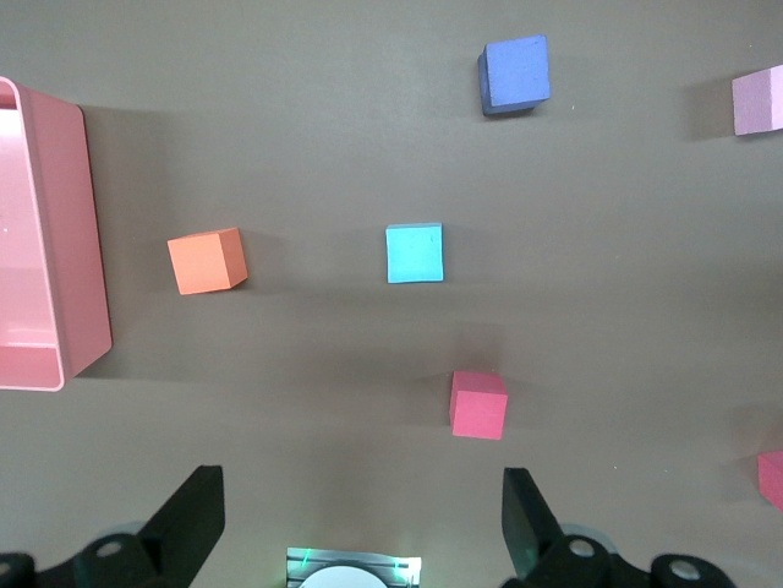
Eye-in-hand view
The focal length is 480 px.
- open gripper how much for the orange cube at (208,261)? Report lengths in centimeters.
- 8.1 cm
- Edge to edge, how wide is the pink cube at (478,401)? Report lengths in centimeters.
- 6.5 cm
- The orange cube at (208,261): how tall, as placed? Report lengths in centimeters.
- 6.3 cm
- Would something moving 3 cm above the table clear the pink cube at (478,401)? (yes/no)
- no
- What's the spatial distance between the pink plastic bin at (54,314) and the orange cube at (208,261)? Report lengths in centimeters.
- 16.7 cm
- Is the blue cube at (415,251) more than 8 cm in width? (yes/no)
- no
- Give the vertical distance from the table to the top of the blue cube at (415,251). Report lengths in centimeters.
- 5.9 cm
